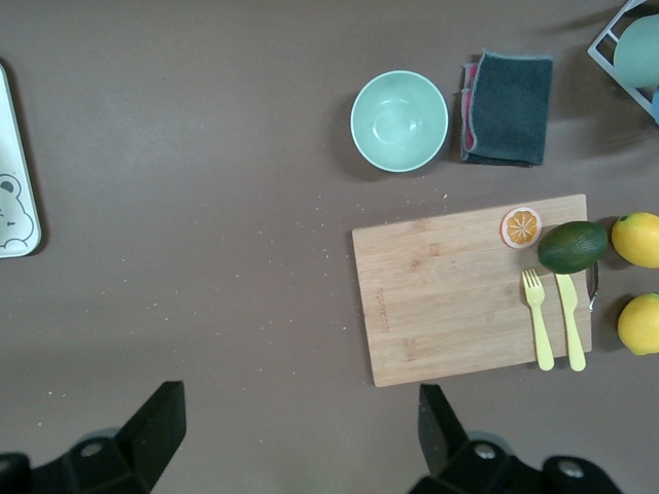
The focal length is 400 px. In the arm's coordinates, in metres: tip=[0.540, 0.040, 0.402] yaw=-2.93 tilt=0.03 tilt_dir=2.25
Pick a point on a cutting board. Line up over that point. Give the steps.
Cutting board: at (447, 313)
Going straight down, the gripper lands at: (316, 249)
Error right in the image ≈ 0.183 m
Error up in the image ≈ -0.094 m
Image right, in the arm's axes = (cos(yaw), sin(yaw)) = (cos(-2.93), sin(-2.93)) = (-0.978, -0.210)
Image up, in the arm's axes = (-sin(yaw), cos(yaw)) = (0.210, -0.978)
Move = error right × image right + error up × image up = 0.183 × (-0.978, -0.210) + (-0.094) × (0.210, -0.978) = (-0.199, 0.054) m
Goal = tip + move = (0.540, 0.040) + (-0.199, 0.054) = (0.341, 0.094) m
Length of the move = √((-0.199)² + 0.054²) = 0.206 m
Already lined up (within 0.02 m)? 0.206 ≥ 0.02, so no
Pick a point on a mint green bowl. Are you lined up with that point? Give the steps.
Mint green bowl: at (399, 118)
Going straight down, the gripper lands at: (316, 249)
Error right in the image ≈ 0.111 m
Error up in the image ≈ 0.174 m
Image right, in the arm's axes = (cos(yaw), sin(yaw)) = (cos(-2.93), sin(-2.93)) = (-0.978, -0.210)
Image up, in the arm's axes = (-sin(yaw), cos(yaw)) = (0.210, -0.978)
Move = error right × image right + error up × image up = 0.111 × (-0.978, -0.210) + 0.174 × (0.210, -0.978) = (-0.072, -0.193) m
Goal = tip + move = (0.540, 0.040) + (-0.072, -0.193) = (0.468, -0.153) m
Length of the move = √((-0.072)² + (-0.193)²) = 0.206 m
Lined up (within 0.02 m)? 0.206 ≥ 0.02, so no
